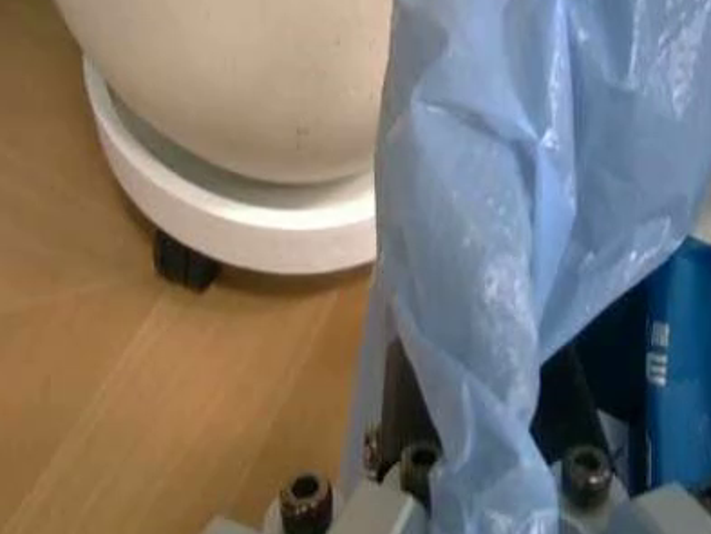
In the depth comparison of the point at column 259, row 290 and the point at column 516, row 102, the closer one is the point at column 516, row 102.
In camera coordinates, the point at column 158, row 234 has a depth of 0.576 m.
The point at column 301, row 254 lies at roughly 0.503 m from the camera.
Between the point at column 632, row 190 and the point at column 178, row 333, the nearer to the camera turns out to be the point at column 632, row 190.
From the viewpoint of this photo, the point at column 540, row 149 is 0.094 m away.
